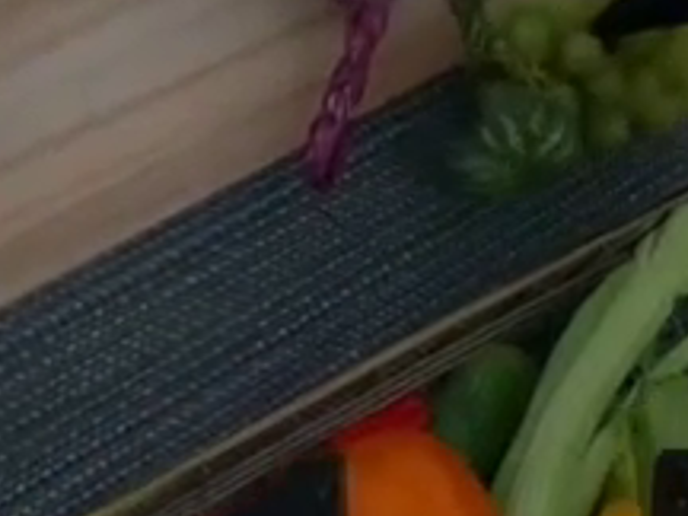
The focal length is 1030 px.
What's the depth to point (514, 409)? 399 mm
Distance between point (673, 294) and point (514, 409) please 82 mm
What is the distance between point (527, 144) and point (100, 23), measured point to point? 177 mm
